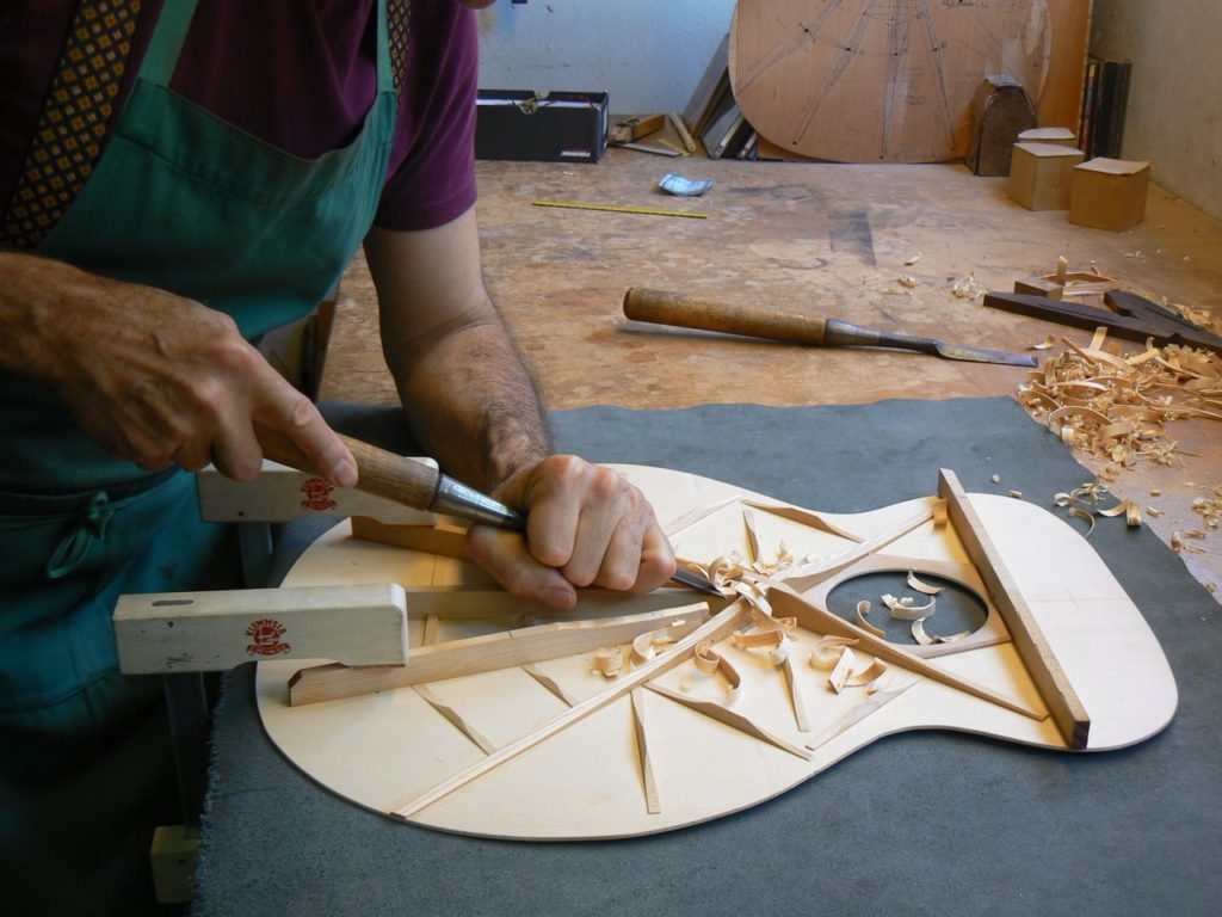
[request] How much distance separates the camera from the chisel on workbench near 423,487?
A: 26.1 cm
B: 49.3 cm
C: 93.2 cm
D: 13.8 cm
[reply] C
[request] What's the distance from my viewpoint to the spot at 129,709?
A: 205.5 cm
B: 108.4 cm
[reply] B
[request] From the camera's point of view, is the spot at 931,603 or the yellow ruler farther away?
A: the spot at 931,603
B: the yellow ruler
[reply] B
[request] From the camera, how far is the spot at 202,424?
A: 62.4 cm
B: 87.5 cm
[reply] B
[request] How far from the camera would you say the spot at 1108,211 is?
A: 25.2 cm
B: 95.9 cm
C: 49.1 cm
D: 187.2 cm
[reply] D
